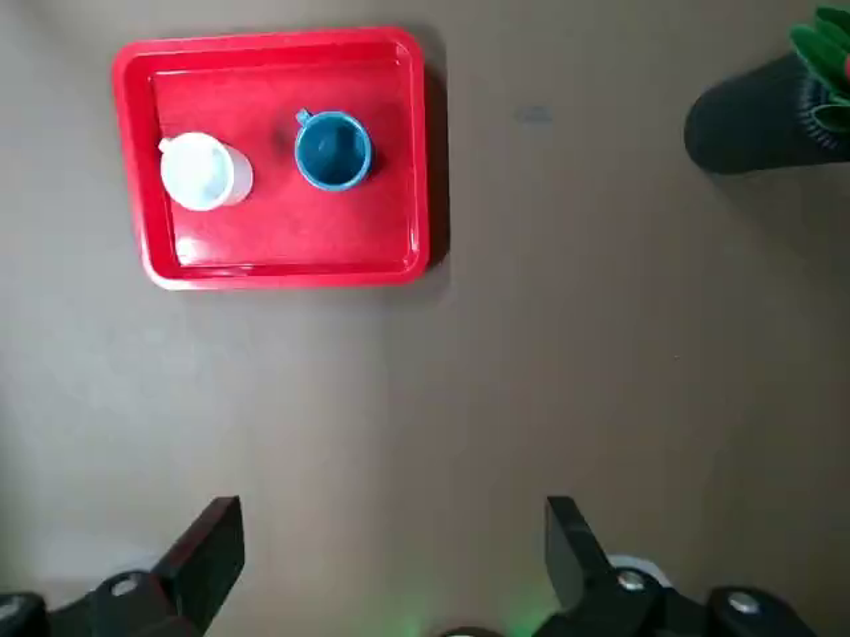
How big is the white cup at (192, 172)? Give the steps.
Physical size ≈ 9.0 cm
Endpoints: (162, 180), (247, 159)
Size in pixels = √((247 - 162)² + (180 - 159)²) = 88 px
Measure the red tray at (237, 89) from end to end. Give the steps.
Physical size ≈ 33.1 cm
Endpoints: (126, 164), (425, 154)
Size in pixels = √((425 - 126)² + (164 - 154)²) = 299 px
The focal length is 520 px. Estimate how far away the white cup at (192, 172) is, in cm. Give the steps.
Distance from the camera = focal length · physical size / size in pixels = 520 · 9.0 / 88 = 53.2 cm
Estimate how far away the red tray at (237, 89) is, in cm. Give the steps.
Distance from the camera = focal length · physical size / size in pixels = 520 · 33.1 / 299 = 57.6 cm
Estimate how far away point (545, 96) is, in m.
0.551
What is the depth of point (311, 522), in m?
0.684
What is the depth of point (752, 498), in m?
0.640
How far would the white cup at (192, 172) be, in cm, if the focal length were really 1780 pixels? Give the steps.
Distance from the camera = focal length · physical size / size in pixels = 1780 · 9.0 / 88 = 182.0 cm
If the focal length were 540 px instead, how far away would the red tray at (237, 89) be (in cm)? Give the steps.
Distance from the camera = focal length · physical size / size in pixels = 540 · 33.1 / 299 = 59.8 cm
